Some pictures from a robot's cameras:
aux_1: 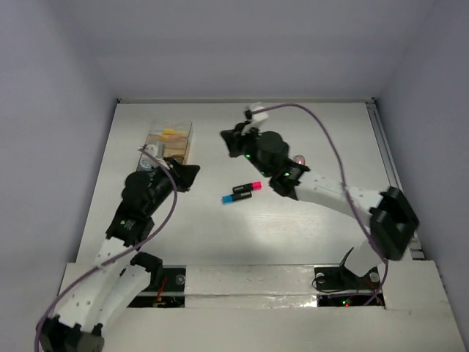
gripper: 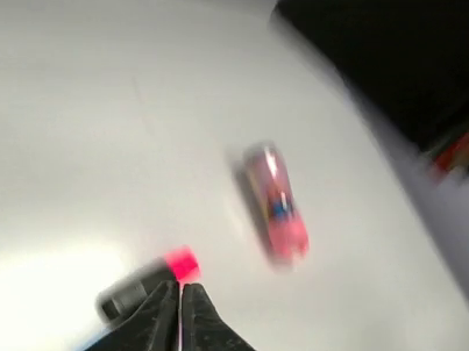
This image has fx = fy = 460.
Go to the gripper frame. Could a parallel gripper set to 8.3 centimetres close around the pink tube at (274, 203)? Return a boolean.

True

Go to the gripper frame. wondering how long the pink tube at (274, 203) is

~13.5 centimetres.

